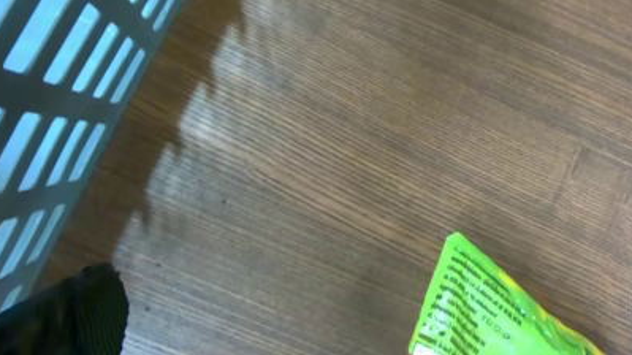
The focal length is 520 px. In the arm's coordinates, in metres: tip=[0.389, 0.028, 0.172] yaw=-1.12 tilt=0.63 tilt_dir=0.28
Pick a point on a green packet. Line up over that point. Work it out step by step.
Green packet: pixel (490, 344)
Going straight down, the gripper lands at: (342, 226)
Offset right in the picture ≈ 0.072 m
Offset up in the picture ≈ -0.055 m
Picture right, in the arm's axes = (cos(yaw), sin(yaw)) = (cos(-1.12), sin(-1.12)) = (0.436, -0.900)
Picture up, in the arm's axes = (-sin(yaw), cos(yaw)) = (0.900, 0.436)
Move = offset right × picture right + offset up × picture up = 0.072 × (0.436, -0.900) + (-0.055) × (0.900, 0.436) = (-0.018, -0.089) m
New position = tip + move = (0.389, 0.028) + (-0.018, -0.089) = (0.371, -0.061) m
Distance to move = √((-0.018)² + (-0.089)²) = 0.091 m
Already lined up (within 0.02 m)? 0.091 ≥ 0.02, so no
